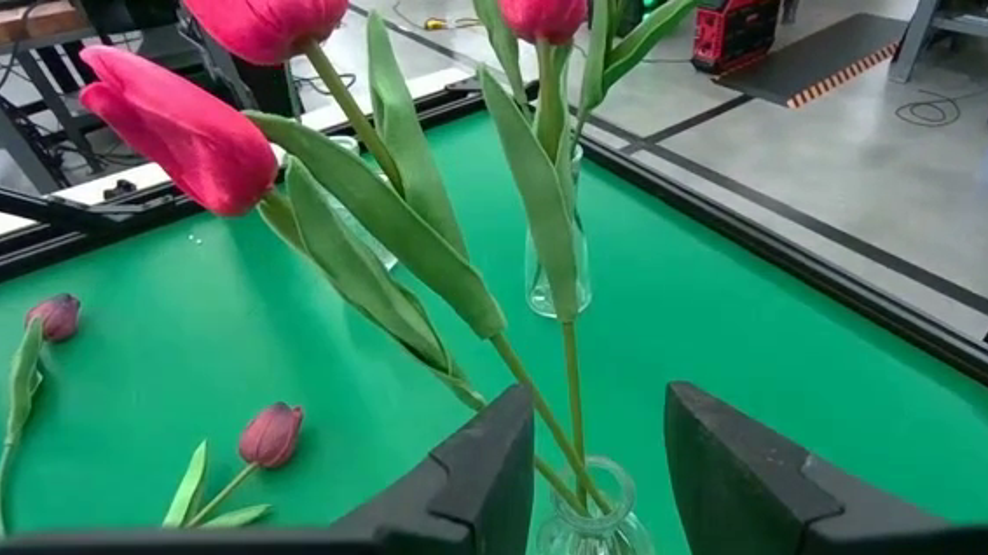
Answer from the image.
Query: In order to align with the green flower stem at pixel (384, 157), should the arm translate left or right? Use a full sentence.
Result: In this image, the green flower stem at pixel (384, 157) sits on the gripper's left.
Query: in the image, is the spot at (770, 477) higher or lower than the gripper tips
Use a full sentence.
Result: The spot at (770, 477) is lower in the image.
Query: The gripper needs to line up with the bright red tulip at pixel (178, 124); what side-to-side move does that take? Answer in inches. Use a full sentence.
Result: In the left-right direction, the bright red tulip at pixel (178, 124) is displaced from the claw by 3.9 inches left.
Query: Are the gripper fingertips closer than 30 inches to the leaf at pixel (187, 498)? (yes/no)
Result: Yes.
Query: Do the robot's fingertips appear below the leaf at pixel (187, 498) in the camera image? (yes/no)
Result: No.
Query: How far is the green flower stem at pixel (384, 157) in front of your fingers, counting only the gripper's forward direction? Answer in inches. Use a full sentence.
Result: The remaining forward travel before the fingers are even with the green flower stem at pixel (384, 157) is 3.1 inches.
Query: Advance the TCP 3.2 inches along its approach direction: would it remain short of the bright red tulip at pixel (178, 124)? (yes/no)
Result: No.
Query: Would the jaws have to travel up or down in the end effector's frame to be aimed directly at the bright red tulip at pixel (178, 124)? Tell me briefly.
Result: It's up.
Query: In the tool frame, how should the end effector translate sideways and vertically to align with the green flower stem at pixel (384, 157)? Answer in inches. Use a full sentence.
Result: It's 2.4 inches left and 1.5 inches up in the gripper's frame.
